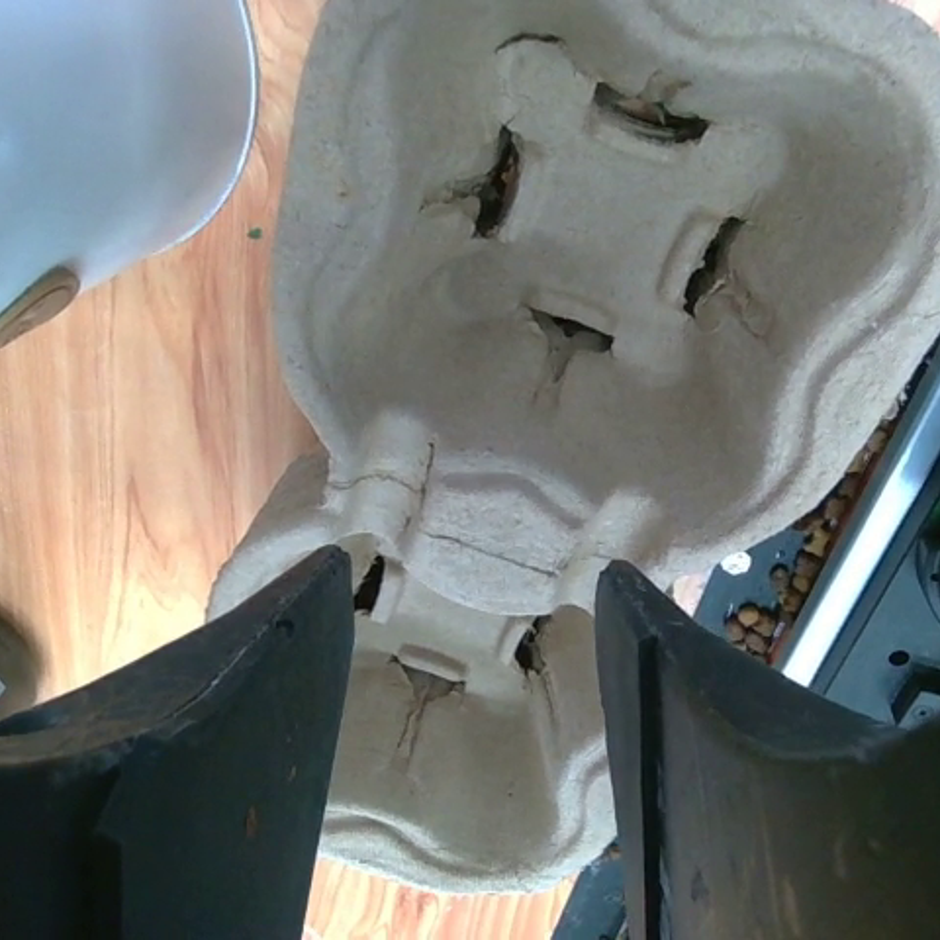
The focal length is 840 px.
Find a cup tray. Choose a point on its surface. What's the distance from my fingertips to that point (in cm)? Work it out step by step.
Where the fingertips would meet: at (470, 567), depth ~ 14.9 cm
Cup tray: at (623, 255), depth ~ 17.2 cm
Forward = object depth - fingertip depth = 17.2 - 14.9 = 2.3 cm
Right of the fingertips ~ 3.0 cm
Down from the fingertips ~ -6.1 cm
Distance = sqrt(forward**2 + right**2 + down**2) = sqrt(2.3**2 + 3.0**2 + (-6.1)**2) = 7.2 cm
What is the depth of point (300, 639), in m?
0.112
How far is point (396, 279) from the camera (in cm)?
15.8
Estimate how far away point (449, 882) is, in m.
0.211
